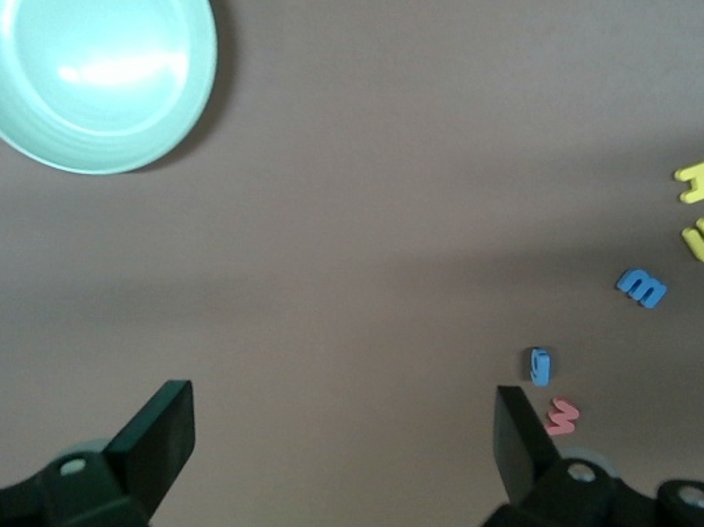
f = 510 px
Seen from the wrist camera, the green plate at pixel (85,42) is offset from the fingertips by 9 in to the left.
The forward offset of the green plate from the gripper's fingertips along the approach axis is 10 in.
